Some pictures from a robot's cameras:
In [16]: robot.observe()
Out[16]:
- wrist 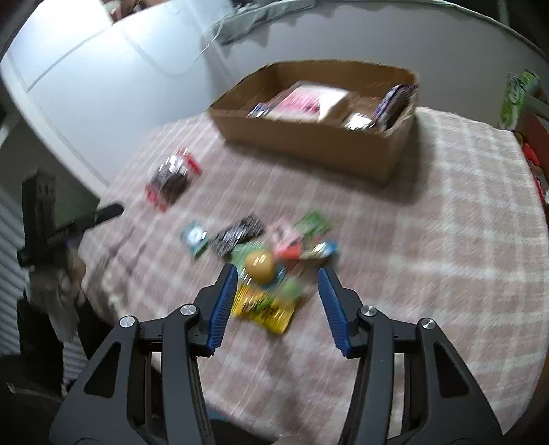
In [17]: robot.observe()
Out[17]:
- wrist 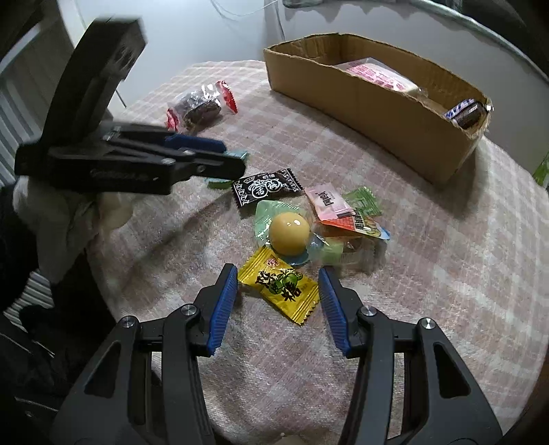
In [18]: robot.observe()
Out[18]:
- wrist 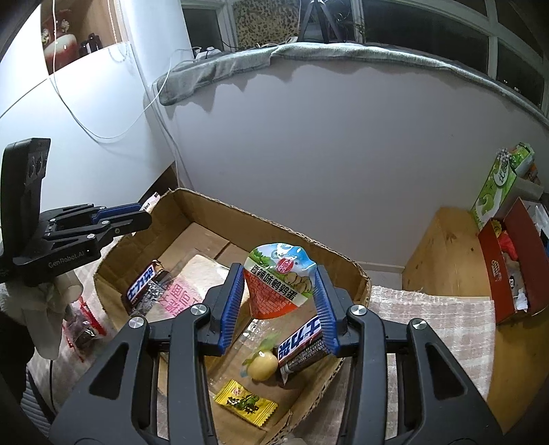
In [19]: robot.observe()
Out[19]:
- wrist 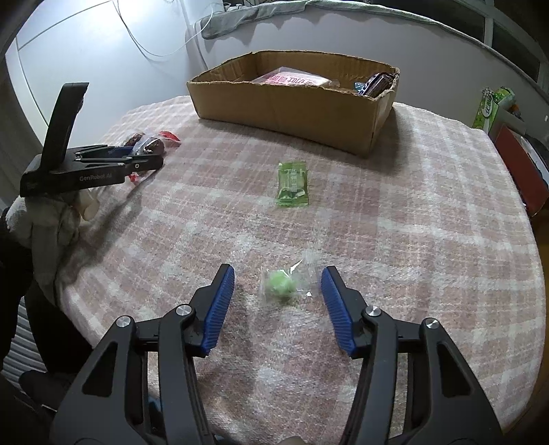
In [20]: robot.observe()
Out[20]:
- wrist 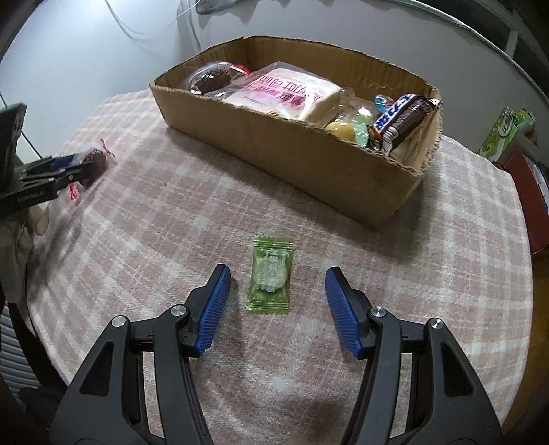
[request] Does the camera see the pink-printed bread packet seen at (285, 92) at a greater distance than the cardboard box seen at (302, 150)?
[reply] Yes
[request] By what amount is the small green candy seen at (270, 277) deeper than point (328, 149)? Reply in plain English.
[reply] Depth-wise, the small green candy seen at (270, 277) exceeds point (328, 149) by 0.022 meters.
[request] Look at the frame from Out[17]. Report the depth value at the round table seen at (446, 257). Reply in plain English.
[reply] Measured from the camera, the round table seen at (446, 257) is 0.114 meters away.
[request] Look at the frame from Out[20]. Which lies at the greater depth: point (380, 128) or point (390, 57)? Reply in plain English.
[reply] Between point (380, 128) and point (390, 57), the more distant from the lens is point (390, 57).
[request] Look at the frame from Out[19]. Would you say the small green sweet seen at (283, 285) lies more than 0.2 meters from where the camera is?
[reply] No
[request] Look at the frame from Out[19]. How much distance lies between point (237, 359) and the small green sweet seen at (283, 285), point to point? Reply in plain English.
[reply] The Euclidean distance from point (237, 359) to the small green sweet seen at (283, 285) measures 0.054 meters.
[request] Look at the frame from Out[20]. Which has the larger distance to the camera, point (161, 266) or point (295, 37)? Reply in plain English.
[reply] In terms of distance to the camera, between point (161, 266) and point (295, 37) the larger belongs to point (295, 37).
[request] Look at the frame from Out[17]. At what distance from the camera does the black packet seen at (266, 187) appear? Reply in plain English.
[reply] The z-distance from the camera to the black packet seen at (266, 187) is 0.154 meters.
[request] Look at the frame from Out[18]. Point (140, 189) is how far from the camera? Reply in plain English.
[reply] Point (140, 189) sits 0.611 meters from the camera.
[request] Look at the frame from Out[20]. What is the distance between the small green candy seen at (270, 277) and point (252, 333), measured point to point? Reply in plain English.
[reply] From the small green candy seen at (270, 277) to point (252, 333) it is 0.036 meters.
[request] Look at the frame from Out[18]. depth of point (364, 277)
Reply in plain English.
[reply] Point (364, 277) has a depth from the camera of 0.143 meters.
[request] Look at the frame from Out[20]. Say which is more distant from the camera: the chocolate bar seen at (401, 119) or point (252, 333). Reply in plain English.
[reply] When the chocolate bar seen at (401, 119) and point (252, 333) are compared by camera distance, the farther is the chocolate bar seen at (401, 119).
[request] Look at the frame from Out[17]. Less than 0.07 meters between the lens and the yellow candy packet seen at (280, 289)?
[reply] No
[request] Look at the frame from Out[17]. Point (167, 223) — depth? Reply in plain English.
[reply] The z-distance from the camera to point (167, 223) is 0.162 meters.
